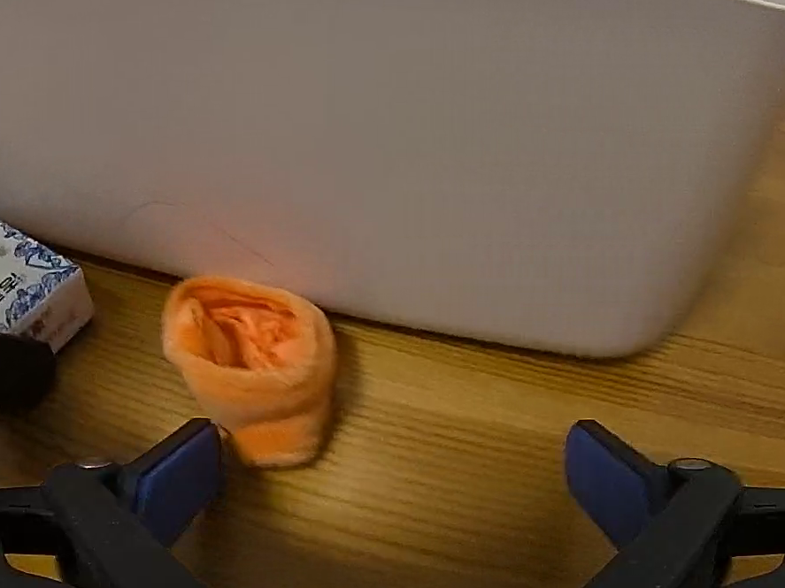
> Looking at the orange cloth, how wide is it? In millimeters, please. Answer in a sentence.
A gripper closing on the orange cloth needs an opening of about 37 millimetres.
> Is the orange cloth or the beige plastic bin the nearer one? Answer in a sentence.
Of the orange cloth and the beige plastic bin, the shallower in depth is the beige plastic bin.
